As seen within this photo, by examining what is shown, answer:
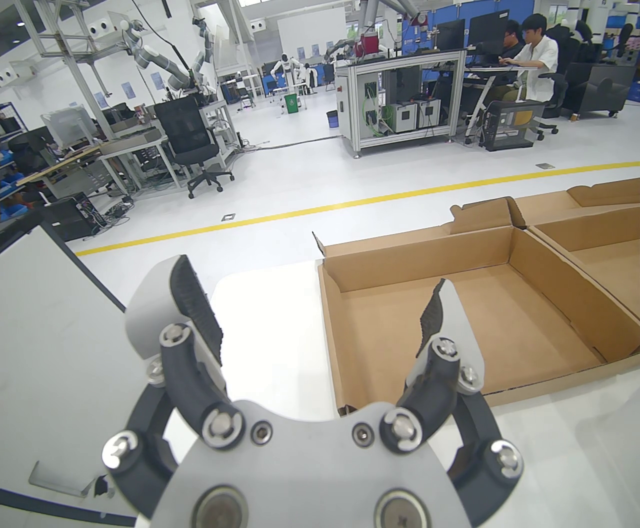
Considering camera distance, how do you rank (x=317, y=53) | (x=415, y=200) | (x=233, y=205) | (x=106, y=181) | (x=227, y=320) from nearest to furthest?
1. (x=227, y=320)
2. (x=415, y=200)
3. (x=233, y=205)
4. (x=106, y=181)
5. (x=317, y=53)

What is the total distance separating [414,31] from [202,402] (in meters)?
4.39

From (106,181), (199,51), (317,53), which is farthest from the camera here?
(317,53)

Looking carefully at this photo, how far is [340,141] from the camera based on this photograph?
3480 millimetres

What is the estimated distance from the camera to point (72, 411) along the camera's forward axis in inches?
14.73

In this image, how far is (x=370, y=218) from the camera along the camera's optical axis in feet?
6.21

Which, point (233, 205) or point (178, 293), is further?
point (233, 205)

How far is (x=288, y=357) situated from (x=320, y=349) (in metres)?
0.05

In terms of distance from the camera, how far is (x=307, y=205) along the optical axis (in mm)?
2222

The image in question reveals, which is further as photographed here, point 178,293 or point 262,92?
point 262,92

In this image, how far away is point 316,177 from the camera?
2670 mm

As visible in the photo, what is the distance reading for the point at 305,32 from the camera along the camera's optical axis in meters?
5.03

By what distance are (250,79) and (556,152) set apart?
6372 millimetres

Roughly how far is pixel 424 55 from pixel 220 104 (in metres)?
2.80

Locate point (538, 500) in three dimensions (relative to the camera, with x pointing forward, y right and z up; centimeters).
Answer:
(17.5, 19.7, -20.2)

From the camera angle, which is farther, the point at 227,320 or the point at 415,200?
the point at 415,200

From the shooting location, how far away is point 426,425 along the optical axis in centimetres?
6.4

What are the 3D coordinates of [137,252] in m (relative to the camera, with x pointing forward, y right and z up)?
(2.115, -1.580, 0.133)

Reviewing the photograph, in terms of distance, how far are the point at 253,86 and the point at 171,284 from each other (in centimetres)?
738.1

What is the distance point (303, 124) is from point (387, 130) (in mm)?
2169

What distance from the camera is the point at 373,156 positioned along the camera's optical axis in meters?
2.83

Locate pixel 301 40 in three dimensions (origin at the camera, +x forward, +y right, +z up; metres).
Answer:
(5.140, -0.238, 5.146)

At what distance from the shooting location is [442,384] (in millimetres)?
72
